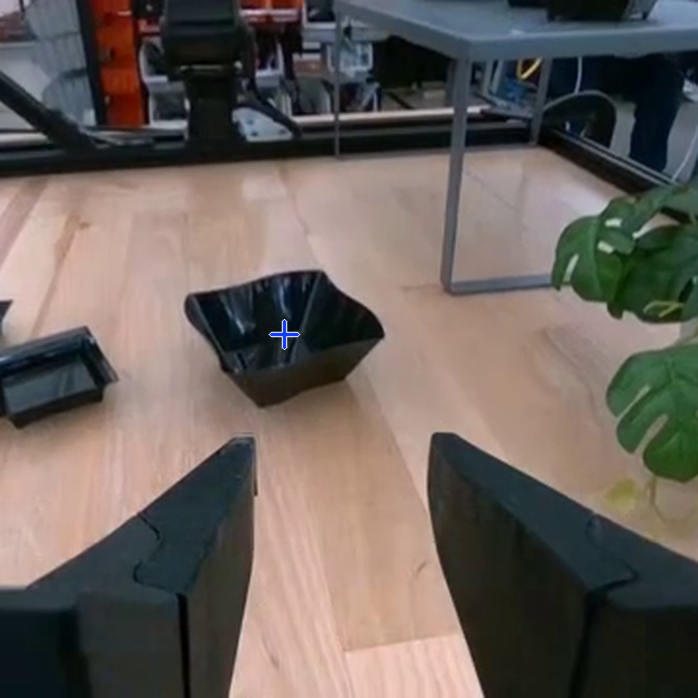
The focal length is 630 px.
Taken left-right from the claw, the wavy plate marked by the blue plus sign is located 0.4 centimetres to the left.
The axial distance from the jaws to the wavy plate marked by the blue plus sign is 25.2 centimetres.
